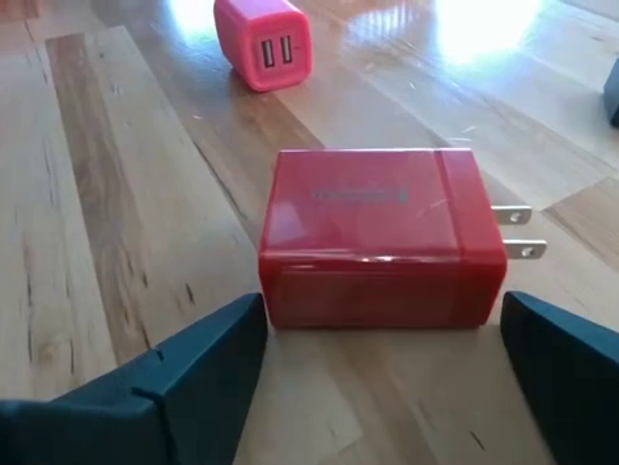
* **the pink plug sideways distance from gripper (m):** left: 0.05
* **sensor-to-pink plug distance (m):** 0.18
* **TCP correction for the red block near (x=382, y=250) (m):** left: 0.00, up: 0.02
